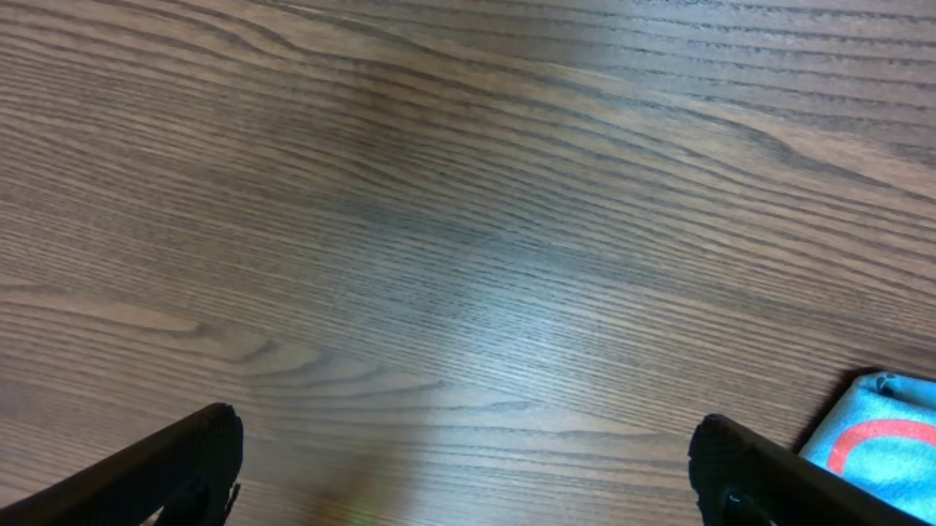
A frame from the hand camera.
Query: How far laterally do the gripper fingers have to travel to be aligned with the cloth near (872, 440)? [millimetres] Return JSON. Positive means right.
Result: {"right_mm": 198}
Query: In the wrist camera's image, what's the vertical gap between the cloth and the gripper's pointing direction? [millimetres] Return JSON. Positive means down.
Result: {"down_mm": 107}
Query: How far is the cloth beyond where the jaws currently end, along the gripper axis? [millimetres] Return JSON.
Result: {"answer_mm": 99}
